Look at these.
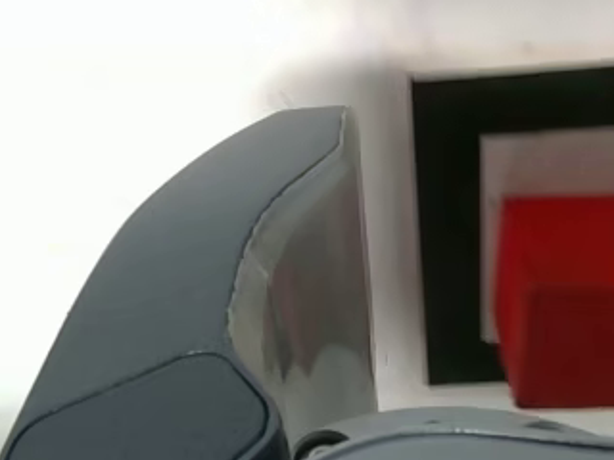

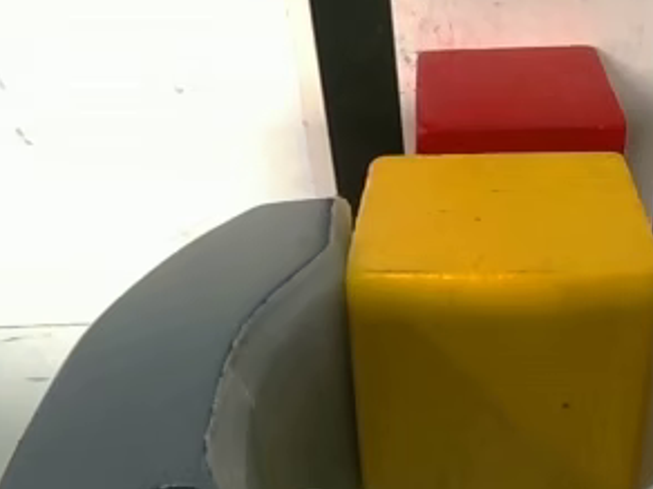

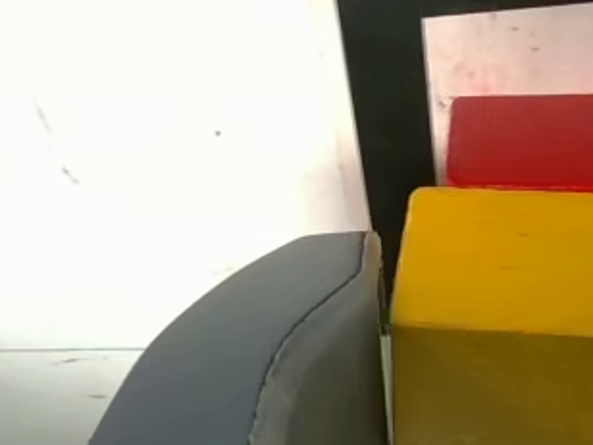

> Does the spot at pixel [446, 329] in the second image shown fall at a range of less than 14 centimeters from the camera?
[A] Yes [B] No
[A]
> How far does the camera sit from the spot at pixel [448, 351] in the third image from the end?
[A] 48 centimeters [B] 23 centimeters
[B]
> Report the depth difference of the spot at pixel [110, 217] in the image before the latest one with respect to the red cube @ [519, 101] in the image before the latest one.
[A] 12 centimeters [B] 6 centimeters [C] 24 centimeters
[B]
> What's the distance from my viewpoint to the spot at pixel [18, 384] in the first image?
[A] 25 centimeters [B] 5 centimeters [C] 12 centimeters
[A]
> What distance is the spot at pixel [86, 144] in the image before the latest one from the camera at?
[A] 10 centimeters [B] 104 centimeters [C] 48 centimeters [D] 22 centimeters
[D]
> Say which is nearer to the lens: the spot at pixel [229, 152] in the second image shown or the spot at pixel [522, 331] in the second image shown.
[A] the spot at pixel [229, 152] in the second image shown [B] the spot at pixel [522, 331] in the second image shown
[B]
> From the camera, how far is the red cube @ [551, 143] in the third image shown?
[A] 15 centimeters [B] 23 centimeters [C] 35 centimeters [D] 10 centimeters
[A]
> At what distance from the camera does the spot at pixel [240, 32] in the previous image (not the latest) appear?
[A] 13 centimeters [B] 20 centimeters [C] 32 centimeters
[B]
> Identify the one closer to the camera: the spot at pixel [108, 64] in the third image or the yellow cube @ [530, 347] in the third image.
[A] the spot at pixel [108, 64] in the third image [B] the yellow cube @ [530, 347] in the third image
[B]
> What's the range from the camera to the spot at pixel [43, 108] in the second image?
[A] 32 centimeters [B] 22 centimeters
[B]
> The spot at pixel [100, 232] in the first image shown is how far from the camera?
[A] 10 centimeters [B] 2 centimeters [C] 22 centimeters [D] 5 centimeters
[C]
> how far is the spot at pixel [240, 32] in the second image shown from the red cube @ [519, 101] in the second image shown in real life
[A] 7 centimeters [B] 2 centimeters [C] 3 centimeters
[A]
